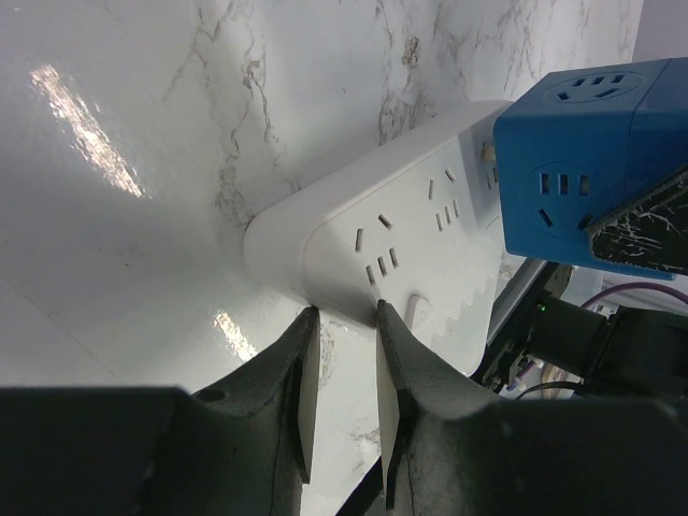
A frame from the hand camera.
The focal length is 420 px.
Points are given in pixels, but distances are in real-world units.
The Euclidean distance from the spot at (626, 315) to the spot at (297, 85) measures 14.1 inches.
The z-distance from the camera to the spot at (628, 201) is 5.1 inches.
The spot at (227, 259) has a depth from the camera of 5.6 inches.
